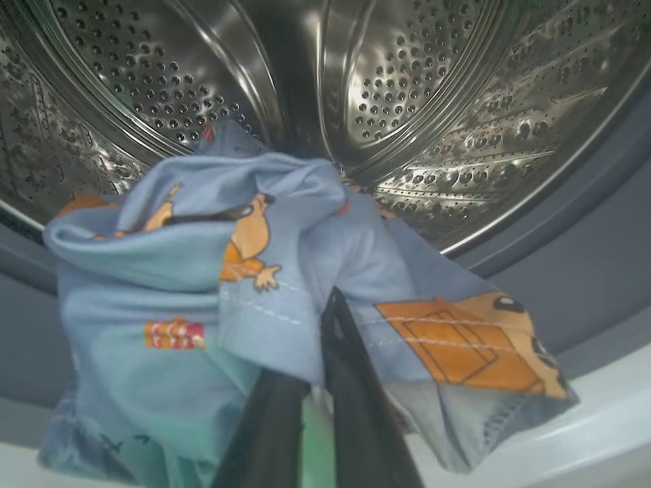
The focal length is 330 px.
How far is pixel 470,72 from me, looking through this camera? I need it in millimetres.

Around 390 millimetres.

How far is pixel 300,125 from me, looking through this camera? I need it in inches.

Around 16.4 inches.

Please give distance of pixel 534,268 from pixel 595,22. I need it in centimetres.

Around 25.2 centimetres.

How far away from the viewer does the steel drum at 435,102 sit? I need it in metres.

Around 0.411 metres.

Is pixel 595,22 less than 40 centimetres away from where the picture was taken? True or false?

True.

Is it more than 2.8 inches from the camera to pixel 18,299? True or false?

True.

